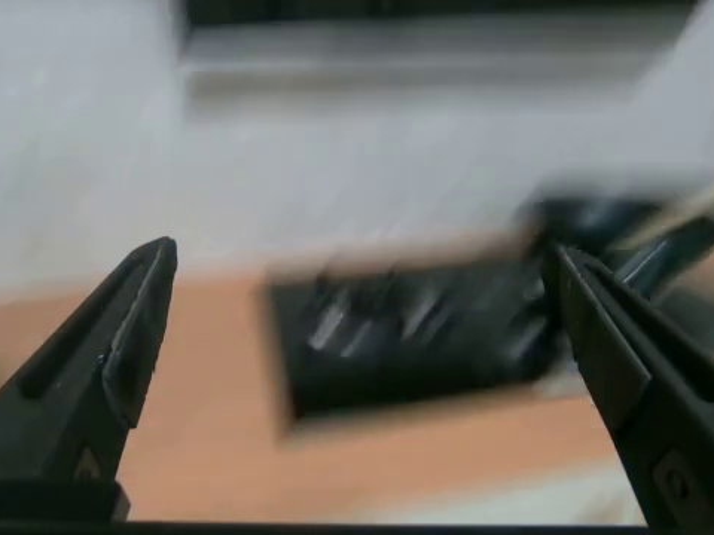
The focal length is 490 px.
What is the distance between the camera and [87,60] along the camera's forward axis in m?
0.719

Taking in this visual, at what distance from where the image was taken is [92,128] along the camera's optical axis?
2.509ft

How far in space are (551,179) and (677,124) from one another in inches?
11.30

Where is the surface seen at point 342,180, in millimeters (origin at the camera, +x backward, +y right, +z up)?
(-917, -29, 166)

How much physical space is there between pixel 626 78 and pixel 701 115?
0.214 metres

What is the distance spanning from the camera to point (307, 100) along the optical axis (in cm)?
83.3

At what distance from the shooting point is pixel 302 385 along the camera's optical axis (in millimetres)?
537

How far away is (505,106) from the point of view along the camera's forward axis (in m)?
0.931

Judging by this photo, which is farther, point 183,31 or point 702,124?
point 702,124

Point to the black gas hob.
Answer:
[418,335]

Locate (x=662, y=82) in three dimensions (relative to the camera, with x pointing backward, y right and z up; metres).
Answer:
(-0.984, 0.603, 0.367)

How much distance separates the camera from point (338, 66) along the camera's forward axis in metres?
0.820

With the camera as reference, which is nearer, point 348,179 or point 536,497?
point 536,497

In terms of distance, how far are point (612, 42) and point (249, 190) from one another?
732 millimetres

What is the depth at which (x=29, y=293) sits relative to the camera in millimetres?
718

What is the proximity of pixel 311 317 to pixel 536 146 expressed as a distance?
62.4 cm

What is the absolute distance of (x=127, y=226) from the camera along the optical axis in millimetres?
852
